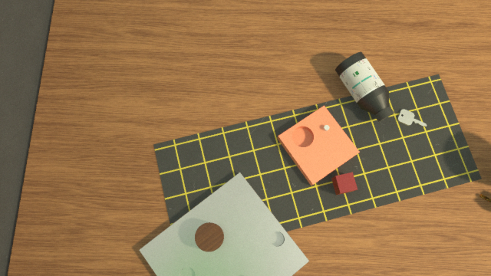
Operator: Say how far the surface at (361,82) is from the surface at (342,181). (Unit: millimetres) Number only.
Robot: 171
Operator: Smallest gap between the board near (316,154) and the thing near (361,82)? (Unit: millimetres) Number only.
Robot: 48
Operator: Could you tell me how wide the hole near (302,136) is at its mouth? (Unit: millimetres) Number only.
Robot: 38
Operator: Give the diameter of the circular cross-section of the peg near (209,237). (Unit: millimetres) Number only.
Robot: 44
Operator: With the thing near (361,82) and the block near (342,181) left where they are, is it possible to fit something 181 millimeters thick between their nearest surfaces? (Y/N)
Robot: N
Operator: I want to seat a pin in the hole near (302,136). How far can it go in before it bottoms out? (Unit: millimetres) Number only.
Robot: 14
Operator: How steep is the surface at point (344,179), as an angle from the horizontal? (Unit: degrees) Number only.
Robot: 0
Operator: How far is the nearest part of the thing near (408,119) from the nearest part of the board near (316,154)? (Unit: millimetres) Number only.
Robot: 99
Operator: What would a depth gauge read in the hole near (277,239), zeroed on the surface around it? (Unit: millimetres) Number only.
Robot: 11
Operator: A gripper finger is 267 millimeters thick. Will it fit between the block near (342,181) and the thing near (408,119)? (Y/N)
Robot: N
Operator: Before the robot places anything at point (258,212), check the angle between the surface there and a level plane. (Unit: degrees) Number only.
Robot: 0
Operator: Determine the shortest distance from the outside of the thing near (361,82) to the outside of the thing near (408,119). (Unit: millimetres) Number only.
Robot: 25
